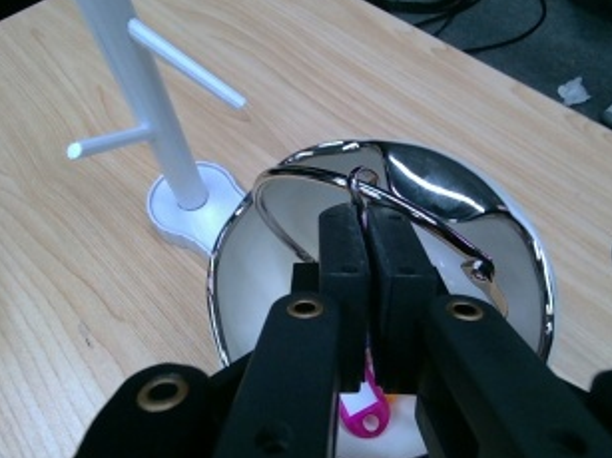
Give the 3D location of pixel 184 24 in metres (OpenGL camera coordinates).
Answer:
(-0.111, 0.188, -0.401)

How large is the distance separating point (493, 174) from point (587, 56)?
1.328 metres

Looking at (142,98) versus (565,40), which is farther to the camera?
(565,40)

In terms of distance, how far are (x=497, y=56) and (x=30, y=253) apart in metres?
1.392

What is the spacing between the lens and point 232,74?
36.3 centimetres

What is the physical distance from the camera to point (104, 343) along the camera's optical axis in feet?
0.830

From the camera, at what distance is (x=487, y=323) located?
68mm

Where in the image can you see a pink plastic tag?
(361, 415)

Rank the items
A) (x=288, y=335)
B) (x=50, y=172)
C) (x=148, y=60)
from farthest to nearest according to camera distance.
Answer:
(x=50, y=172) > (x=148, y=60) > (x=288, y=335)

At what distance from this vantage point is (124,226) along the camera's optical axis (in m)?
0.293

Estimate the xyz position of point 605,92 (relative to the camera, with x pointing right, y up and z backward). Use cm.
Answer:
(86.6, 39.6, -120.8)

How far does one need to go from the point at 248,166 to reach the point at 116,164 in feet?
0.318

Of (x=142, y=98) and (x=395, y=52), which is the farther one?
(x=395, y=52)

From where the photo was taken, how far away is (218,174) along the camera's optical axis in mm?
293

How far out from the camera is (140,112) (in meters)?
0.209

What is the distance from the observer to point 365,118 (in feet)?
1.077

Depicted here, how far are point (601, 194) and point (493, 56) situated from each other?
47.68 inches

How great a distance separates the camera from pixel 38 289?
27.4 cm
